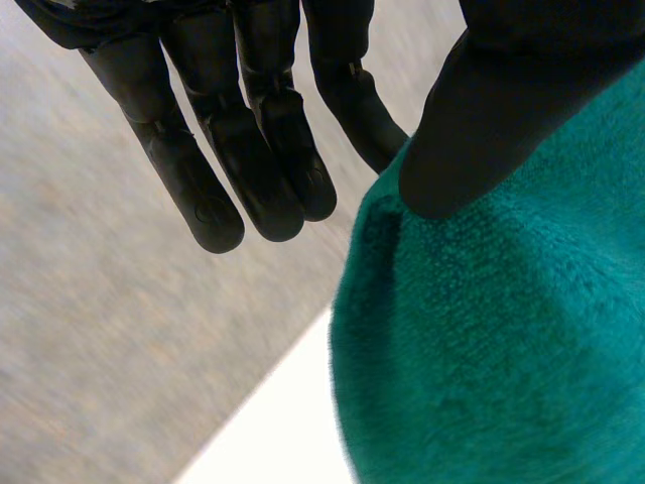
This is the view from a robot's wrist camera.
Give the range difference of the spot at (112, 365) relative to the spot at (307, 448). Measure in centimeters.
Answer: 12.1 cm
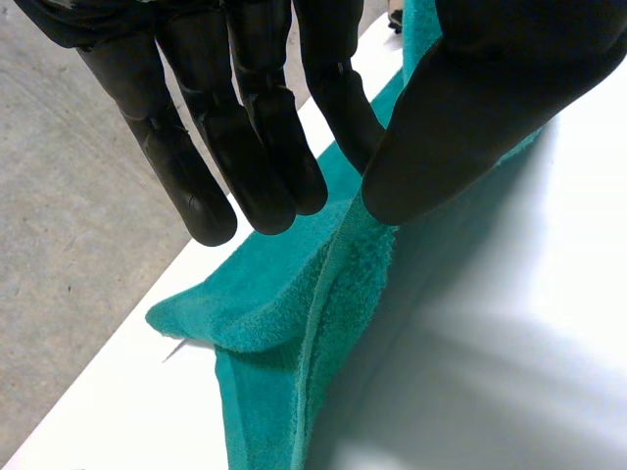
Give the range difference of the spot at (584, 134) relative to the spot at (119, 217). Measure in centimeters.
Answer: -39.4 cm
